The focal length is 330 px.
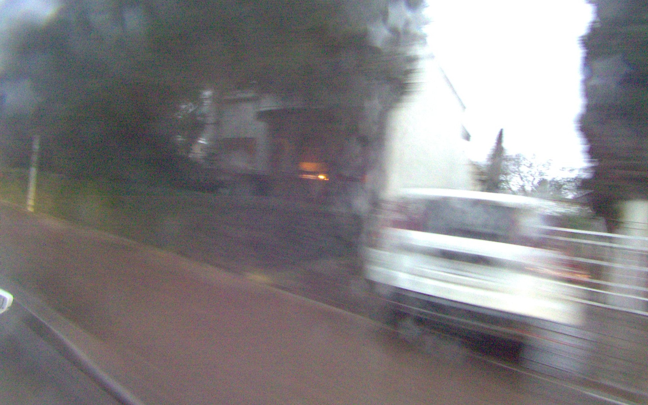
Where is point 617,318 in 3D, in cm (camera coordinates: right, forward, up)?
(519, 591, -183)

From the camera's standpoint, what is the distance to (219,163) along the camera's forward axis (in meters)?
7.00

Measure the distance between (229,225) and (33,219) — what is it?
299 inches

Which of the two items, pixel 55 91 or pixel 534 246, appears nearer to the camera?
pixel 534 246

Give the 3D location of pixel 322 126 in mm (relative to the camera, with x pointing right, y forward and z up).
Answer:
(-41, 5037, 1234)

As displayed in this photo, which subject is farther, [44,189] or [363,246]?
[44,189]

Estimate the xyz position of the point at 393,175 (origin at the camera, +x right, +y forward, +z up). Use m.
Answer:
(1.97, 9.65, 1.01)

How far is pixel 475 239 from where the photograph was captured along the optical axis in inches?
123

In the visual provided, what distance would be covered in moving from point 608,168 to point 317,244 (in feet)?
17.9

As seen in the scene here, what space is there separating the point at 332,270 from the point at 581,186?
17.3 feet

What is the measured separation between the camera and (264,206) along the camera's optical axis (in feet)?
17.2

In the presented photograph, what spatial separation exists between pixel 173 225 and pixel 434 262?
4.99 m

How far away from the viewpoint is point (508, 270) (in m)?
3.01

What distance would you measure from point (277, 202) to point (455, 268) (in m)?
3.20

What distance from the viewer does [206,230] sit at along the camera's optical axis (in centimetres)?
585

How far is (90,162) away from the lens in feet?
26.8

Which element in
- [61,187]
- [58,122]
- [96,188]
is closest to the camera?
[58,122]

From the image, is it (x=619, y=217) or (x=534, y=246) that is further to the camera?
(x=619, y=217)

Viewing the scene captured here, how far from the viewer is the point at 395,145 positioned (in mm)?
9462

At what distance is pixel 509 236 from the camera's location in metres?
3.01

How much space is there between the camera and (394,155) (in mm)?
9482

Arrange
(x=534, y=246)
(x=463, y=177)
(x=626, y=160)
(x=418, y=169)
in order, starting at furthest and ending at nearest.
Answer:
(x=463, y=177) → (x=418, y=169) → (x=626, y=160) → (x=534, y=246)

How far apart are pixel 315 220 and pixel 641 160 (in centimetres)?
574
